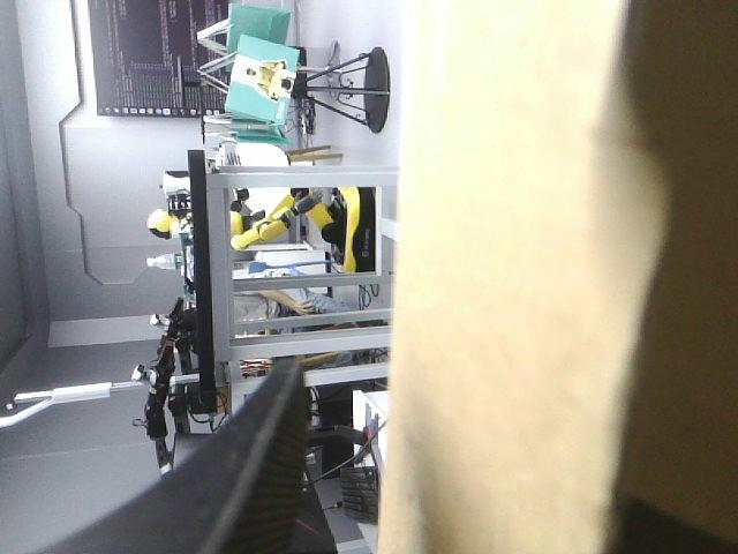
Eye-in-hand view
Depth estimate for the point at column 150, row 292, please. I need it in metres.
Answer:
roughly 5.80 m
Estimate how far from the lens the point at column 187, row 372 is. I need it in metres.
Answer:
roughly 2.08 m
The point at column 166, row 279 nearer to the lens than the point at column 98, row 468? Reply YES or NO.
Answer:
NO
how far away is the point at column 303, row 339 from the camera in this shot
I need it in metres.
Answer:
roughly 1.99 m
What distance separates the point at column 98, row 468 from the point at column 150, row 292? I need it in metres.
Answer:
roughly 1.95 m
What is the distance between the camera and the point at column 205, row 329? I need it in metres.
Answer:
roughly 1.84 m
